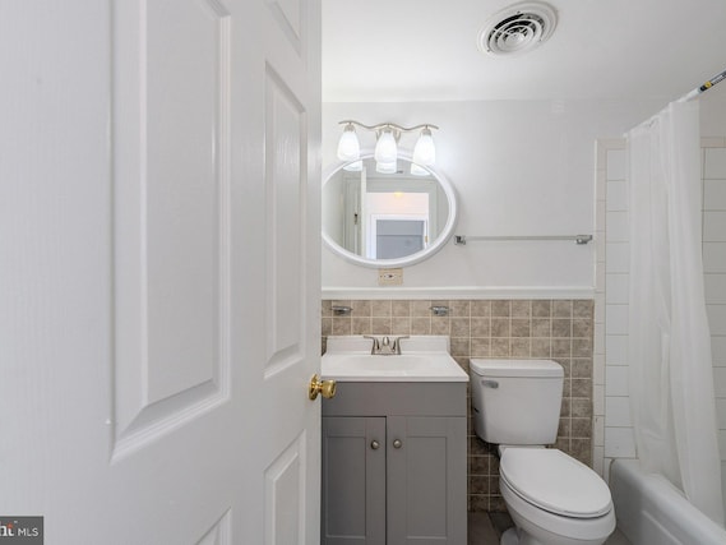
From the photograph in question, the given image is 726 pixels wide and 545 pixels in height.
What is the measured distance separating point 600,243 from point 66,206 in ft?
6.79

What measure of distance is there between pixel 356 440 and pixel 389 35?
5.24 ft

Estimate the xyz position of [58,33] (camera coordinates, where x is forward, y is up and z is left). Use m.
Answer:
(0.26, 0.18, 0.23)

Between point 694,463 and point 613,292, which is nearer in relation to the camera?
point 694,463

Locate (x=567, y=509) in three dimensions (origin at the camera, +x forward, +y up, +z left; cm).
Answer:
(115, -79, -68)

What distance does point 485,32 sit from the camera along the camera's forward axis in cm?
133

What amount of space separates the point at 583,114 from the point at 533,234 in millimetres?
664

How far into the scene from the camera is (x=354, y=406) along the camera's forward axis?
136cm

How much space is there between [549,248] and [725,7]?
40.7 inches

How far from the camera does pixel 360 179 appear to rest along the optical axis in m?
1.83

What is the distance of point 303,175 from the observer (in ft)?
2.56

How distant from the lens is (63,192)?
0.87 feet

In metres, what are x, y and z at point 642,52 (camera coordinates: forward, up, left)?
(1.44, 0.92, -1.17)

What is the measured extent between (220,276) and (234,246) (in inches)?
1.9

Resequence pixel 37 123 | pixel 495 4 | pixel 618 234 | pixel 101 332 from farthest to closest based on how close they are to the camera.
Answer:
pixel 618 234 > pixel 495 4 > pixel 101 332 > pixel 37 123

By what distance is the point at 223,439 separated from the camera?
470 mm

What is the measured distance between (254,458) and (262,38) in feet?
2.24

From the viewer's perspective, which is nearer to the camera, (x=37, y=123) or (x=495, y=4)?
(x=37, y=123)

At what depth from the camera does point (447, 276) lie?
71.2 inches

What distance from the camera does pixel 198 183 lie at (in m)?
0.42

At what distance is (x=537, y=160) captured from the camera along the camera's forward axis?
1784mm

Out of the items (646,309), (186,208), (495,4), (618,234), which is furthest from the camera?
(618,234)

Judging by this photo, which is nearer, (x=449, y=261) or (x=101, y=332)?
(x=101, y=332)
